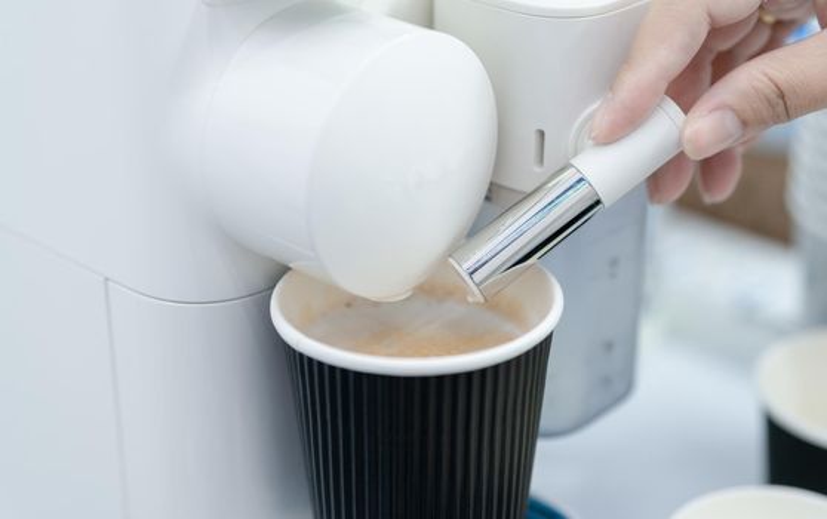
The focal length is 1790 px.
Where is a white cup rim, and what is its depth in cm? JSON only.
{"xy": [421, 364], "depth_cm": 50.2}
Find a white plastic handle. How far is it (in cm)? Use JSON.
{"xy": [633, 154], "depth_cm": 53.7}
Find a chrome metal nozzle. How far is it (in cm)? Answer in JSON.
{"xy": [525, 233], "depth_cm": 52.1}
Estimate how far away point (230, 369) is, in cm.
55.4
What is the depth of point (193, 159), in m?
0.518
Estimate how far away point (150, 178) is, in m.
0.520
